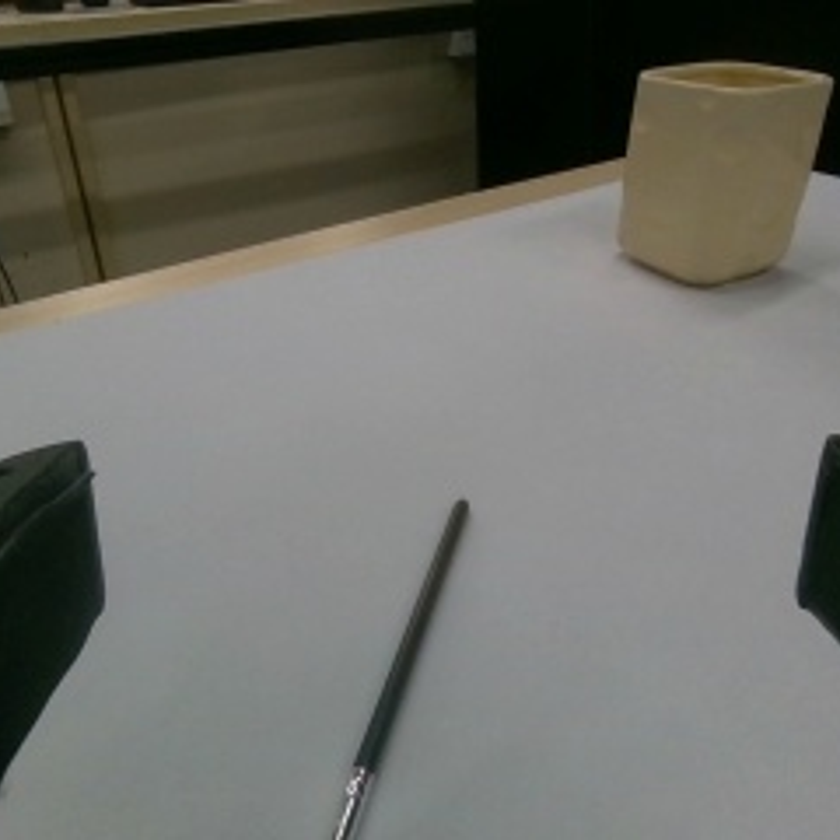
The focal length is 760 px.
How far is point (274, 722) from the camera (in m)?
0.208
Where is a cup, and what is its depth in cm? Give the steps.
Position in the image: (722, 169)
Edges: (628, 160), (805, 186)
Size in pixels = √((805 - 628)² + (186 - 160)²) = 179 px
Actual size ≈ 9.7 cm
Distance from the camera = focal length × actual size / size in pixels = 760 × 9.7 / 179 = 41.2 cm
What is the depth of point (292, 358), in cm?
38.4
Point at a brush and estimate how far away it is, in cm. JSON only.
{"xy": [414, 638], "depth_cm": 22.6}
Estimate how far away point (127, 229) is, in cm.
149.8
